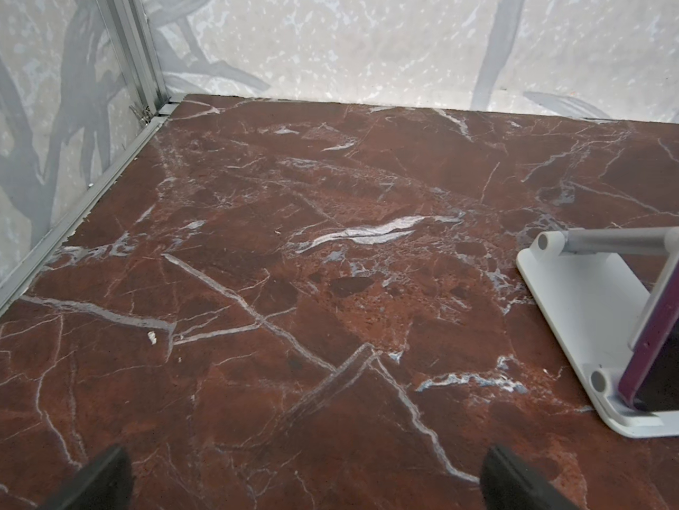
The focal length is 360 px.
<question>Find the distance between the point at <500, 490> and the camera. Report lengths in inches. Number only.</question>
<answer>3.5</answer>
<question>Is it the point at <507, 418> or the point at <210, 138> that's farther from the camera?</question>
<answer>point at <210, 138></answer>
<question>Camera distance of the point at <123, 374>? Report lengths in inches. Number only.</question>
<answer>7.1</answer>
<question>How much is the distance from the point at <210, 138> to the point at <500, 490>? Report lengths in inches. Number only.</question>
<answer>13.3</answer>
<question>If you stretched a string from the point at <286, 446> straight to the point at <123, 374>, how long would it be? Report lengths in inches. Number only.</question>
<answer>3.8</answer>
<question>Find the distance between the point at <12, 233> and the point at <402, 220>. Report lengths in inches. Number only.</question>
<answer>12.8</answer>
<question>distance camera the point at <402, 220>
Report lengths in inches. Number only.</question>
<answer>10.6</answer>
